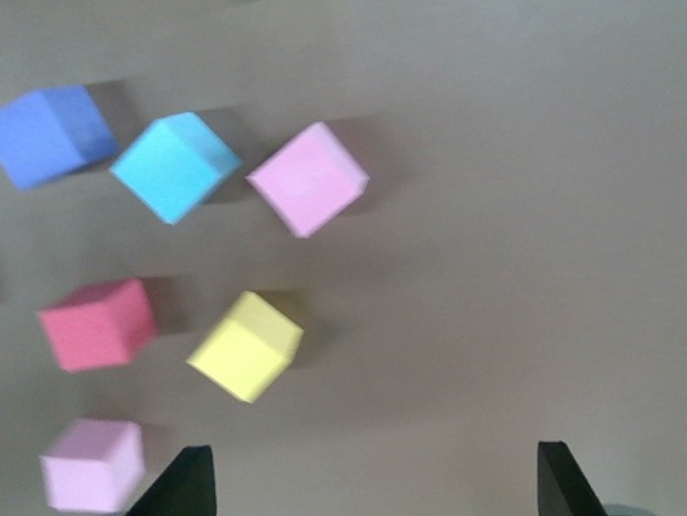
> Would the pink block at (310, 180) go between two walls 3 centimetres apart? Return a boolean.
False
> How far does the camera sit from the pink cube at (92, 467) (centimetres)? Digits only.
51.9
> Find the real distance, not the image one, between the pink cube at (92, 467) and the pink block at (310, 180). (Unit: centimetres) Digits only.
35.8
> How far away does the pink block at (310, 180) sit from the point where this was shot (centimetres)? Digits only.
42.5
